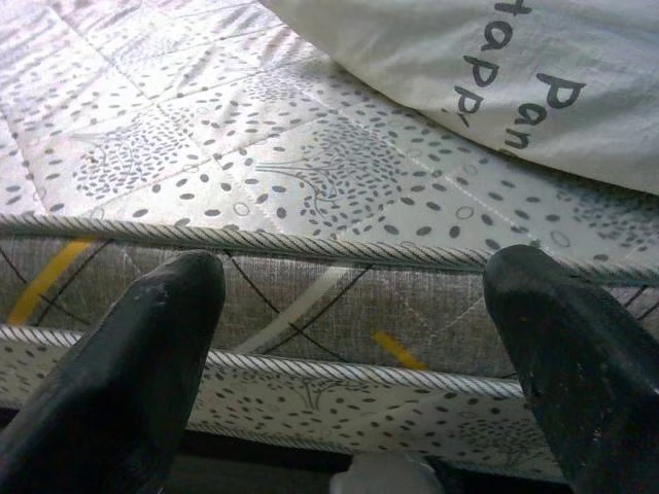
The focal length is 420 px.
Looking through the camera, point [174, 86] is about 13.5 in away.
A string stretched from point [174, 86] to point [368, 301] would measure 10.0 in.
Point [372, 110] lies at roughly 12.2 in from the camera.
